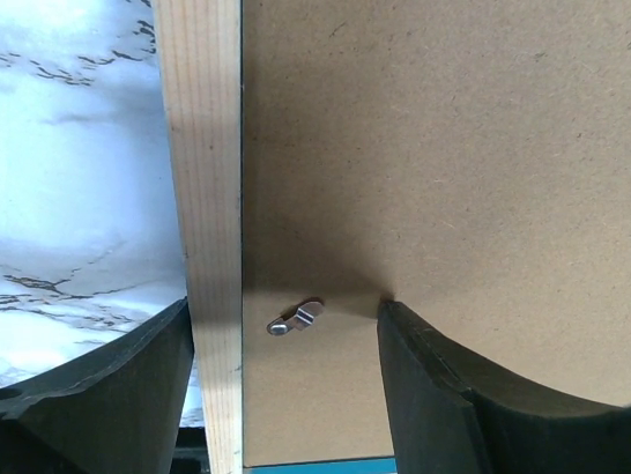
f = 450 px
Please tell me the depth of the surface at 260,15 as seen from the camera. Use inches. Tell me briefly.
The camera is separated from the surface at 260,15 by 3.6 inches.

The surface at 158,108 is how far from the camera, in inches? Tell me briefly.
The range from the camera to the surface at 158,108 is 4.2 inches.

Judging from the image, how far is the surface at 260,15 from the surface at 220,338, in inches? Tell me briefly.
The straight-line distance between the surface at 260,15 and the surface at 220,338 is 3.8 inches.

What's the distance from my viewpoint to the surface at 467,168, in inches? Tell me briefly.
Seen from the camera, the surface at 467,168 lies at a depth of 4.7 inches.

What depth would a depth sensor at the camera report for the surface at 220,338, in inches? Tell me briefly.
The range from the camera to the surface at 220,338 is 5.7 inches.

Say how far the surface at 158,108 is from the surface at 332,95. Use inches. Tell me briefly.
distance from the surface at 158,108 to the surface at 332,95 is roughly 1.6 inches

What's the z-distance of the surface at 332,95 from the camera, in inches? Tell me briefly.
The estimated depth of the surface at 332,95 from the camera is 4.1 inches.

